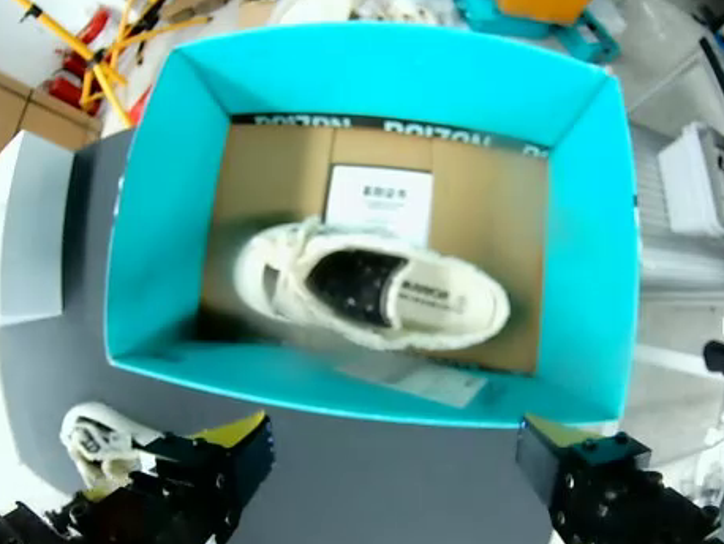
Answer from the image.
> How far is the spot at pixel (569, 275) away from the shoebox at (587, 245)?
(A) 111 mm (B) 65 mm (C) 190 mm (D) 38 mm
D
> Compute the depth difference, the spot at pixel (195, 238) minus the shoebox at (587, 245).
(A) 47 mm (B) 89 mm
B
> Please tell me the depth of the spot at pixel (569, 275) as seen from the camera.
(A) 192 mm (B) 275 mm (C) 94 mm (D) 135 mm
B
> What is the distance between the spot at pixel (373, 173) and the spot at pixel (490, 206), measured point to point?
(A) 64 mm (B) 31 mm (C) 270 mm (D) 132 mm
D
